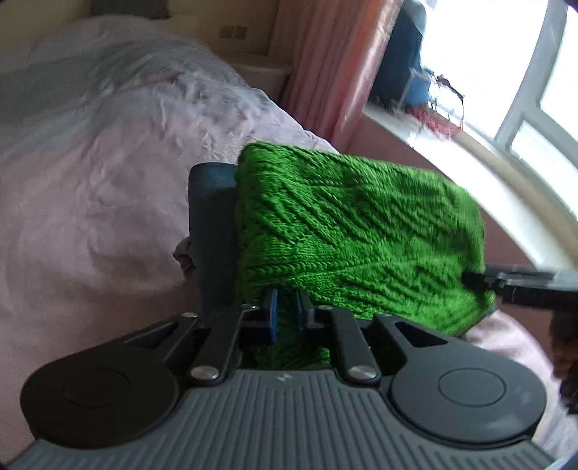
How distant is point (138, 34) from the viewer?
0.67m

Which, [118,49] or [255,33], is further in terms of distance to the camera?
[255,33]

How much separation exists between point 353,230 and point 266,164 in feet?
0.27

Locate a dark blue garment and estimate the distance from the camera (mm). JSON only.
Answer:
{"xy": [211, 231], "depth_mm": 195}

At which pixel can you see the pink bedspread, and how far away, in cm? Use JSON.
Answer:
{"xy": [90, 203], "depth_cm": 30.6}

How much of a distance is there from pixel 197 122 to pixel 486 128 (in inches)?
64.28

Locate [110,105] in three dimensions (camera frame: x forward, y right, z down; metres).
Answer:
(0.504, -0.423, -0.307)

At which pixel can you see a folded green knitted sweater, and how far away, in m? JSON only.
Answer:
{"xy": [347, 231], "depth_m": 0.193}

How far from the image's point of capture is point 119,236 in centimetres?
28.3

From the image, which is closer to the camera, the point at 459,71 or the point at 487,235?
the point at 487,235

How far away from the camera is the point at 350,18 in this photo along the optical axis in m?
0.82

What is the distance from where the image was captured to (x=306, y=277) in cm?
15.6

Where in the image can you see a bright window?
(542, 90)

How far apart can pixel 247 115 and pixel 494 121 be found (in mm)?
1520

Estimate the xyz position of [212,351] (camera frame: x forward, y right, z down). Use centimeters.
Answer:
(6.9, -2.0, 3.3)

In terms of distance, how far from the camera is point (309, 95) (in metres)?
1.14

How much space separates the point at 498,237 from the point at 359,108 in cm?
77.6

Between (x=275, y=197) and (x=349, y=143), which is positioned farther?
(x=349, y=143)

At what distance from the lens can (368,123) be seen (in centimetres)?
108.5

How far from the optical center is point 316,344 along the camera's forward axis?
97 mm

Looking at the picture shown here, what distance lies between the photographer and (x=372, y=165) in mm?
245
